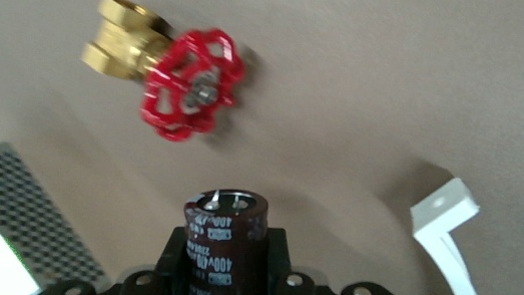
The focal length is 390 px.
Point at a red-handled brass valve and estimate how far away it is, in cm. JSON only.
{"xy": [190, 72], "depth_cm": 15.0}
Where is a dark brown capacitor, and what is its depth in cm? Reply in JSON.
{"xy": [225, 227], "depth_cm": 12.9}
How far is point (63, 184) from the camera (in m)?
0.228
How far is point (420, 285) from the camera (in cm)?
17.8
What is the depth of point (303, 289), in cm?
11.4
